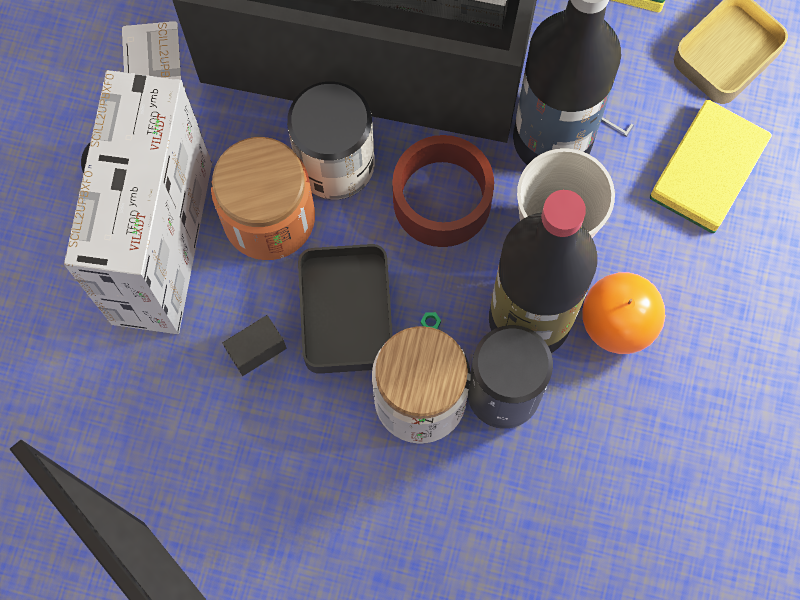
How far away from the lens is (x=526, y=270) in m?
1.11

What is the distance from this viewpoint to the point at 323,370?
1.29 metres

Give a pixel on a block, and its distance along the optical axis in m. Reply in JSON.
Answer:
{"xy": [254, 345], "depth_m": 1.274}

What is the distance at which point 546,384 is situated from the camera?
1177mm

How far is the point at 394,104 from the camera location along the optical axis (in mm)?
1330

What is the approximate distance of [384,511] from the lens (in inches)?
49.94

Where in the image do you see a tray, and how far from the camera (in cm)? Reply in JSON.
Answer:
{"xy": [344, 307], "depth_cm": 131.6}

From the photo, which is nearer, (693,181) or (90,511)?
(90,511)

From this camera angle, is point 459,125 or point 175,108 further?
point 459,125

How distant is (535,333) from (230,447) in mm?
299

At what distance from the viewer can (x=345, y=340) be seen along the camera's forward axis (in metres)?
1.31

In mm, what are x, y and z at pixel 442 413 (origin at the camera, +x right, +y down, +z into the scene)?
(35, 93, 1184)

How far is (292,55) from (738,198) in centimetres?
43.5

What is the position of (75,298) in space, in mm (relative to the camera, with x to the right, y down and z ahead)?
(-298, -1, 1323)

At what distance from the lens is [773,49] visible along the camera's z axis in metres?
1.38

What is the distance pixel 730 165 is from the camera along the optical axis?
4.355 feet

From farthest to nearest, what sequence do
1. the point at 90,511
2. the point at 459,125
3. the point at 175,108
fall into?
the point at 459,125 > the point at 175,108 > the point at 90,511

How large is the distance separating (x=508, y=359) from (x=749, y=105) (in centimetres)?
38.8

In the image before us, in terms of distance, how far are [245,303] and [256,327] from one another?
0.05 metres
